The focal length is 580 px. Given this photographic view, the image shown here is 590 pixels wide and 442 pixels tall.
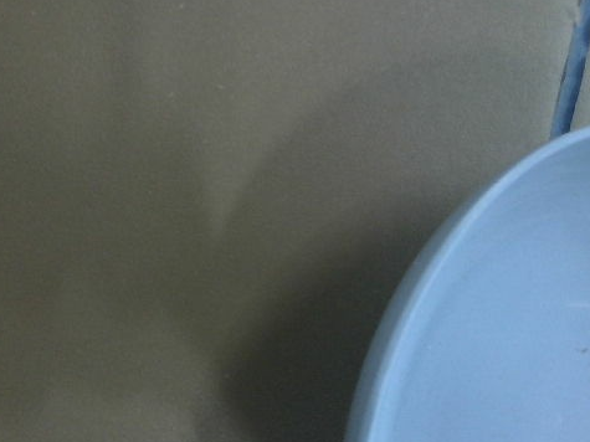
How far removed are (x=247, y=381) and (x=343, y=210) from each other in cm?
6.0

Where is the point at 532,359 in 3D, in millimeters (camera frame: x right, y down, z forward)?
(86, 50, 212)

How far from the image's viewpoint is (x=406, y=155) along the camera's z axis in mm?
189

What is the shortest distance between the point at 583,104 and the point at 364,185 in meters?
0.100

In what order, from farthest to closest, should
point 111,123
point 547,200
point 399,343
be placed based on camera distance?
point 547,200, point 399,343, point 111,123

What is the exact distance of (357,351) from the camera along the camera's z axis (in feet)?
0.637

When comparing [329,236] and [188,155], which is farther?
[329,236]

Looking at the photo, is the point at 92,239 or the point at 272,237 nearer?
the point at 92,239

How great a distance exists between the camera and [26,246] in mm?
147

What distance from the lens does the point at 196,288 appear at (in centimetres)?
16.7

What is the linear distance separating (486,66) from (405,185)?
5.1 cm

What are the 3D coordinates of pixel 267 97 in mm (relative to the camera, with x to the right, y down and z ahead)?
(-8, -36, 166)

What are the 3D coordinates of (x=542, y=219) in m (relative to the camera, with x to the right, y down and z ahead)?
(0.086, -0.001, 0.200)

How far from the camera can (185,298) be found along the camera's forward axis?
16.6 centimetres

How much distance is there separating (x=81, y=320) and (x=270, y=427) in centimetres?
6.9

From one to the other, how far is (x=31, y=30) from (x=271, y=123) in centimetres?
6.6

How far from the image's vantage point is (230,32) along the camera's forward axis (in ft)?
0.518

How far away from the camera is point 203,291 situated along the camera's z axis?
16.8 cm

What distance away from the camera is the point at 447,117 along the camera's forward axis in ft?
0.632

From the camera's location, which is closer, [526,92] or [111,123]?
[111,123]

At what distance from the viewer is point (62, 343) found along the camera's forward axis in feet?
0.507

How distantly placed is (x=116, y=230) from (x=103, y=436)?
0.058 metres

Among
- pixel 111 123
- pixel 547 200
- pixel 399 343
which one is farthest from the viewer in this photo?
pixel 547 200
